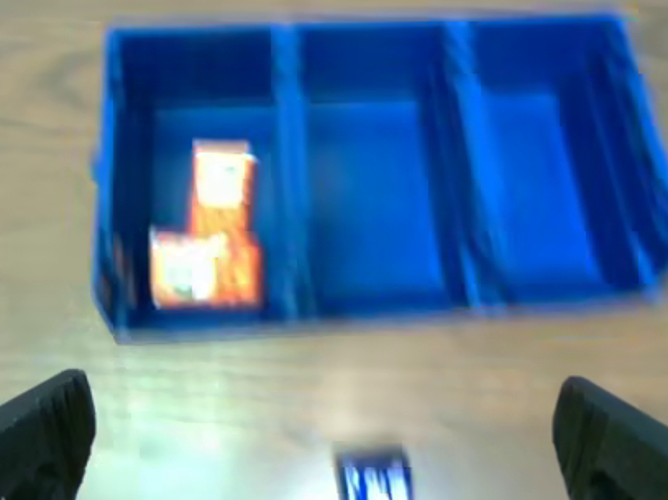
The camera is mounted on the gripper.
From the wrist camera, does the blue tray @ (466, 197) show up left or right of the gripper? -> right
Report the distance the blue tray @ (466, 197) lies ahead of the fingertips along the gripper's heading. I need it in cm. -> 19
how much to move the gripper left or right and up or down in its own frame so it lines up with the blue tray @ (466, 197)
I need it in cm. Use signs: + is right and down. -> [7, 5]
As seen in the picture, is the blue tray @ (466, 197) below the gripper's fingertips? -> no
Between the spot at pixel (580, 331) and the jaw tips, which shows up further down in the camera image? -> the jaw tips
